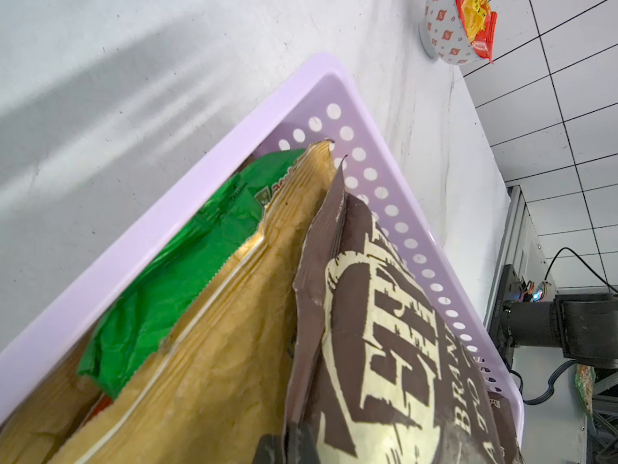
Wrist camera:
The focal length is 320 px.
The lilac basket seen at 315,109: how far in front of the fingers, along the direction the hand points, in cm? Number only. 14.9
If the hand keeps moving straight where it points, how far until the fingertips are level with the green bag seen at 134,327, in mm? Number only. 29
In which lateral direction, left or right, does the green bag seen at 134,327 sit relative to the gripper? left
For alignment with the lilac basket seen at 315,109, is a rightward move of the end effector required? yes
